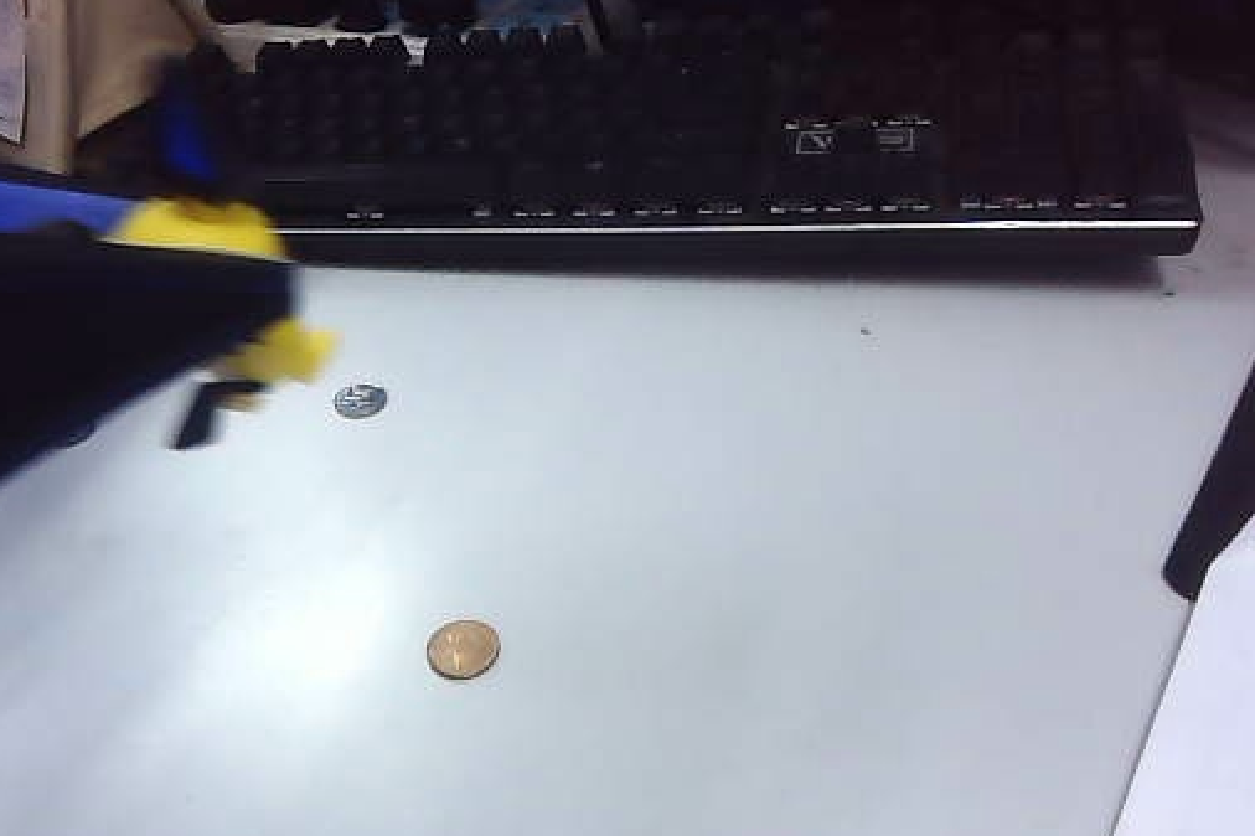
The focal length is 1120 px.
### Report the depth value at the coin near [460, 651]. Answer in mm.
306 millimetres

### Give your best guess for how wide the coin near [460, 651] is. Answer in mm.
20 millimetres

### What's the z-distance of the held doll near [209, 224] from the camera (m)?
0.217 metres

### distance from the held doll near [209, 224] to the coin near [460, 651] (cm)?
13.6 centimetres

